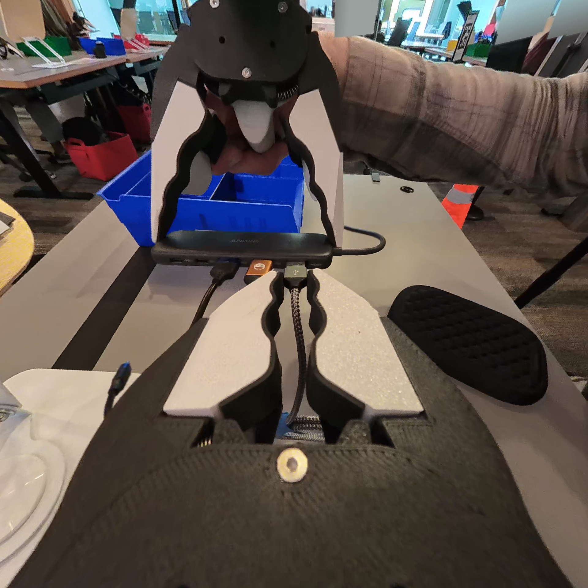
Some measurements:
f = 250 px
Determine whether pixel x=168, y=104 or pixel x=9, y=190 is closer to the camera. pixel x=168, y=104
Identify whichever of pixel x=243, y=292 and pixel x=582, y=364 lies farther from the camera. pixel x=582, y=364
Pixel x=384, y=420 closer than pixel x=347, y=129? Yes or no? yes
